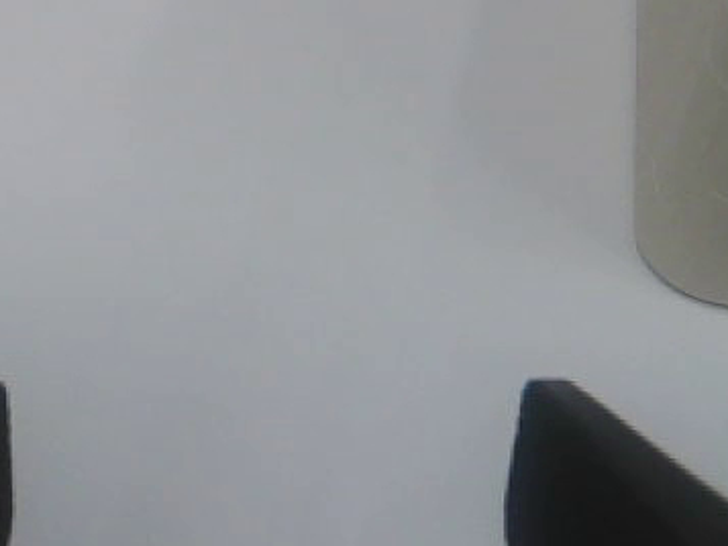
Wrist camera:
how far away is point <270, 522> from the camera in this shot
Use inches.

Around 14.5 in.

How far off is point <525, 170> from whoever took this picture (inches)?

It's 19.0 in away.

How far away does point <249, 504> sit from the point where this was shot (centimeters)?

Roughly 37.0 cm from the viewpoint.

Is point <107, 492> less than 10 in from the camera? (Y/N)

N.

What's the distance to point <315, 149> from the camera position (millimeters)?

About 473 mm.

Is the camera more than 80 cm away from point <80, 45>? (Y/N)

N.

